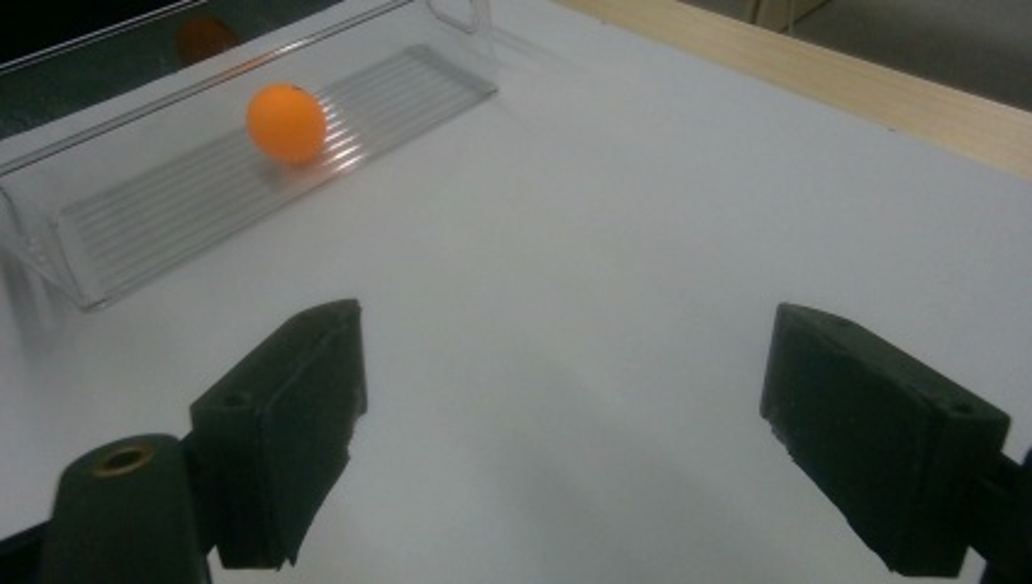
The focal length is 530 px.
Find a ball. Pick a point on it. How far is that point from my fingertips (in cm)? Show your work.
Where the fingertips would meet: pixel (557, 322), depth ≈ 11.2 cm
Ball: pixel (285, 120), depth ≈ 27.5 cm
Ahead = object depth - fingertip depth = 27.5 - 11.2 = 16.3 cm
Right of the fingertips ≈ -12.8 cm
Down from the fingertips ≈ -9.6 cm
Total distance = √(ahead² + right² + down²) = √(16.3² + (-12.8)² + (-9.6)²) = 22.8 cm
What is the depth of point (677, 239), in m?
0.24
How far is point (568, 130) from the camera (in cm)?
29.9
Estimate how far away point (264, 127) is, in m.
0.27
